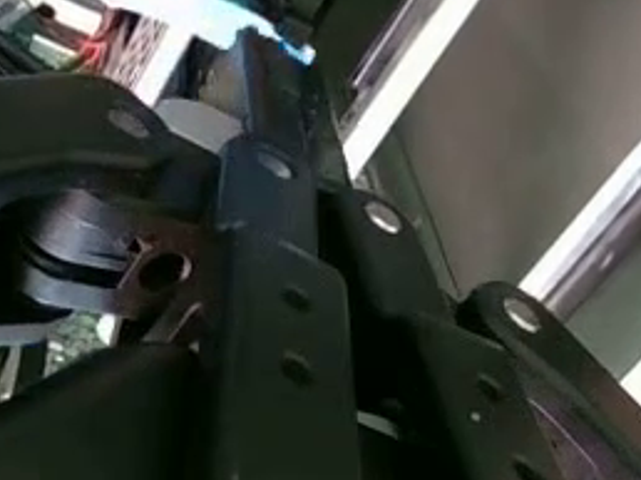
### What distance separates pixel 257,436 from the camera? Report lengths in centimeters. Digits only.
7.6

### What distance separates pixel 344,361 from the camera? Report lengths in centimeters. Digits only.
9.0

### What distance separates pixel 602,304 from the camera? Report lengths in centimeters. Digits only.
18.8

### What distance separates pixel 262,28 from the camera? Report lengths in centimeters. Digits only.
16.6

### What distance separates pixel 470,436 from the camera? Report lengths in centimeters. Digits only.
8.8

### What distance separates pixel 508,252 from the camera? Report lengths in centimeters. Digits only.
24.5

